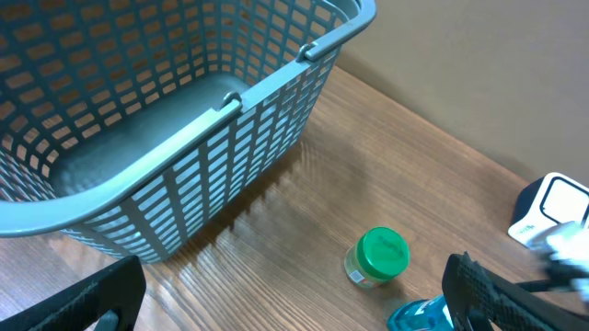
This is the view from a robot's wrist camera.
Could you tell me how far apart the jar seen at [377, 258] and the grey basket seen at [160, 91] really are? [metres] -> About 0.459 meters.
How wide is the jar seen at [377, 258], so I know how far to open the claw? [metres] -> Around 0.064 meters, I'd say.
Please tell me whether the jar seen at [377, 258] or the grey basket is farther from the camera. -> The grey basket sits farther back.
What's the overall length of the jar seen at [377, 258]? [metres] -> It comes to about 0.097 meters.
